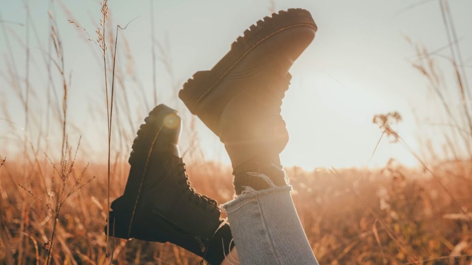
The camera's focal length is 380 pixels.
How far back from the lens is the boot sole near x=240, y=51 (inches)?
Approximately 26.8 in.
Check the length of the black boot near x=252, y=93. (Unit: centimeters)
31.9 cm or so.
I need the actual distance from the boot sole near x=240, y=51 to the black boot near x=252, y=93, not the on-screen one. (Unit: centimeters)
About 8.4 cm.
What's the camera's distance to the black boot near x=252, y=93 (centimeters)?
65.6 cm, roughly.
